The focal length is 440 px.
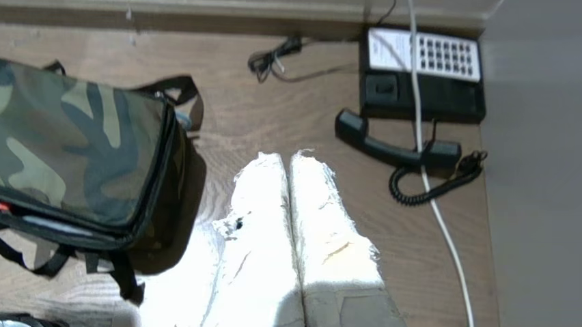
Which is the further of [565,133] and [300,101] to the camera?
[300,101]

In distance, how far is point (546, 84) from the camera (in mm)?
648

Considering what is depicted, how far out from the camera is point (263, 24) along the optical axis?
2.670ft

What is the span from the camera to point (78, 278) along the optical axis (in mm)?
656

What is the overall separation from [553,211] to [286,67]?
477 millimetres

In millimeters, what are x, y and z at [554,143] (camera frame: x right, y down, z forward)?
(347, -25, 621)

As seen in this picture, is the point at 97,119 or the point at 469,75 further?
the point at 469,75

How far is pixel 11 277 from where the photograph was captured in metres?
0.645

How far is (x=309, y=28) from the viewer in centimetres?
82.3

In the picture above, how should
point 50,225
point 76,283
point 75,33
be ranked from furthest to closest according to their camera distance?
point 75,33 > point 76,283 > point 50,225

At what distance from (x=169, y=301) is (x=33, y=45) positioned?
53.7cm

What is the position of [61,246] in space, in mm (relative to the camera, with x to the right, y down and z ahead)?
(-369, 132, 667)

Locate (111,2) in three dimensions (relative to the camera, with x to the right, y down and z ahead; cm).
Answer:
(-31.3, -28.0, 75.9)

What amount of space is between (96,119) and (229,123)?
0.257 metres

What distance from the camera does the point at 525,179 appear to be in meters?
0.675

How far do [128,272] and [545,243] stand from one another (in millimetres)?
596

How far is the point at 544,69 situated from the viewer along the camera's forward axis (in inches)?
25.77

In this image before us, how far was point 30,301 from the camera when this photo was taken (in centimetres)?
63.6

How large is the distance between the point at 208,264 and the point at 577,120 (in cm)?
54.0

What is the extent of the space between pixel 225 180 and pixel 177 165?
134 millimetres

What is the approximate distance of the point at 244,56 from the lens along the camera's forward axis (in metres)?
0.821

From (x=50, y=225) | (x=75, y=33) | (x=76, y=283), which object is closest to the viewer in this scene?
(x=50, y=225)

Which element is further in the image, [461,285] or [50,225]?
[461,285]
